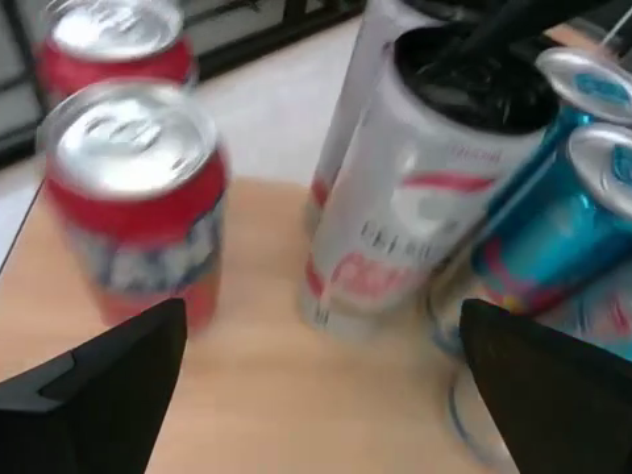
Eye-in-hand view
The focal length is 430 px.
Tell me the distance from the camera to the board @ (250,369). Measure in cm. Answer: 22.1
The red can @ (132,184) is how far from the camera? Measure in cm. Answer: 12.7
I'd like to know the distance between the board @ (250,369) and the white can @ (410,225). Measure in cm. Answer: 11.7
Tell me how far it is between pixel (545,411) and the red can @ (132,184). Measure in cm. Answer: 11.9
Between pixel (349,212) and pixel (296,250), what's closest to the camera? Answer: pixel (349,212)
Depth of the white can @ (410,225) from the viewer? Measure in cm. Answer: 16.3
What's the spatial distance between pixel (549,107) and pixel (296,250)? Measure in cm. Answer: 16.7
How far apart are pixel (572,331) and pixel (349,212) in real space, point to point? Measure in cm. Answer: 9.2
